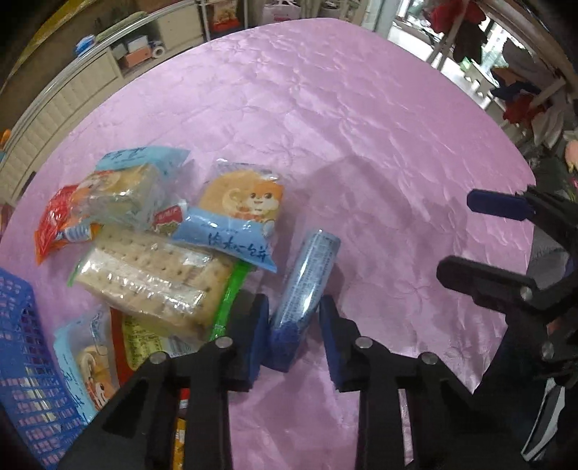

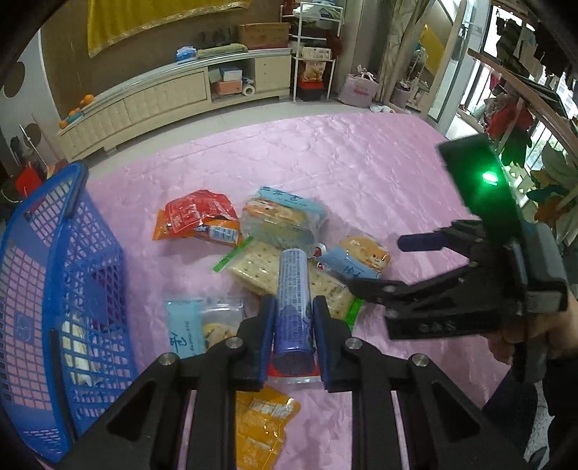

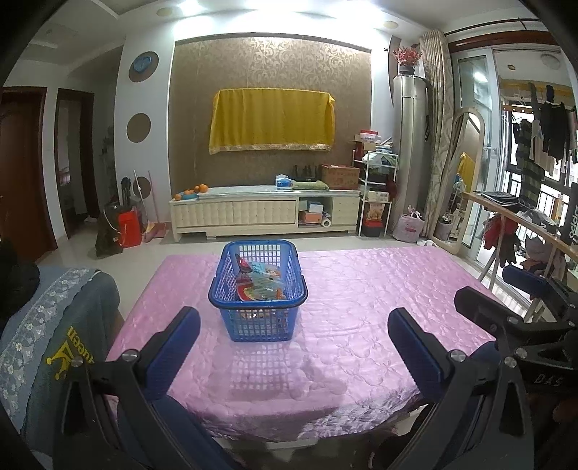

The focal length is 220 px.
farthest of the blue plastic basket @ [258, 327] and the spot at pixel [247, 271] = The spot at pixel [247, 271]
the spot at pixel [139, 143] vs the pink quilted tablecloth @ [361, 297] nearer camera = The pink quilted tablecloth @ [361, 297]
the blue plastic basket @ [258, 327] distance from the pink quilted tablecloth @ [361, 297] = 297 mm
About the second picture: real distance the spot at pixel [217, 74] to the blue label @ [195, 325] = 1501 mm
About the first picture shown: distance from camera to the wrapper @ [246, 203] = 130 mm
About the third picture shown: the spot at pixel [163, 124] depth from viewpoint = 1599 mm
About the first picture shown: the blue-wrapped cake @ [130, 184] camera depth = 121 mm
